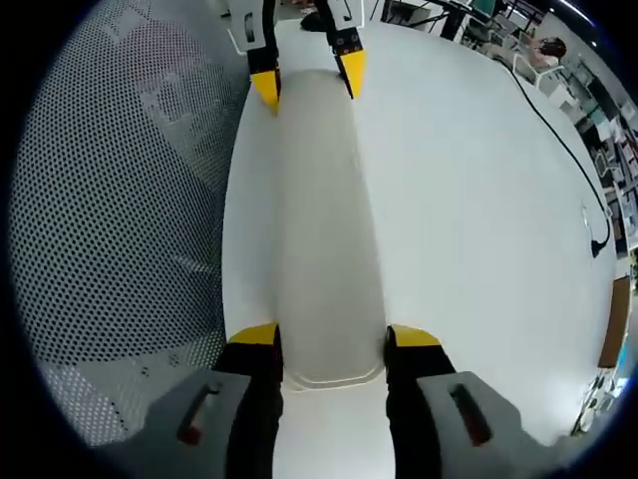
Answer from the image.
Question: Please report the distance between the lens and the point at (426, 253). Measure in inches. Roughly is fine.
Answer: The camera is 6 inches from the point at (426, 253).

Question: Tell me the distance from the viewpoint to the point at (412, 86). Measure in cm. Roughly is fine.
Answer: It's roughly 19 centimetres from the lens.

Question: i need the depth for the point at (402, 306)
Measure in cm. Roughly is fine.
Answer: 13 centimetres, roughly.

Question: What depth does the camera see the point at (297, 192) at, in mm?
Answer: Roughly 115 millimetres from the viewpoint.

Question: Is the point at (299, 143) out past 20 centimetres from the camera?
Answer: No

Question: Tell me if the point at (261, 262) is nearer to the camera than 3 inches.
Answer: No

